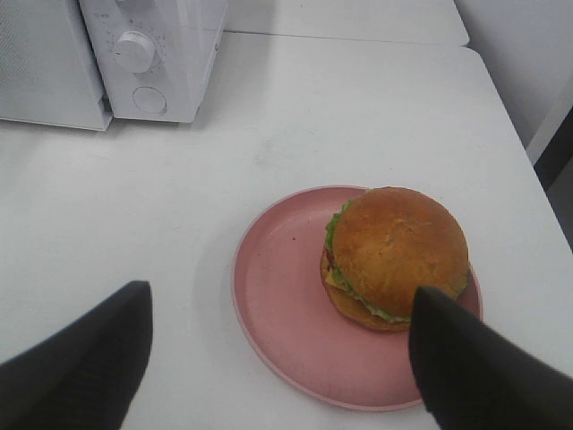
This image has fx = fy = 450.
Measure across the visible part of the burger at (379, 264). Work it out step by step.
True span ≈ 11.5 cm
Edges: (329, 297), (453, 217)
Apparent span = sqrt((453 - 329)^2 + (297 - 217)^2) = 148 px
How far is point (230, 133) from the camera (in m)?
0.534
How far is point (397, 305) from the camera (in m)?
0.317
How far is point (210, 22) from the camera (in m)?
0.572
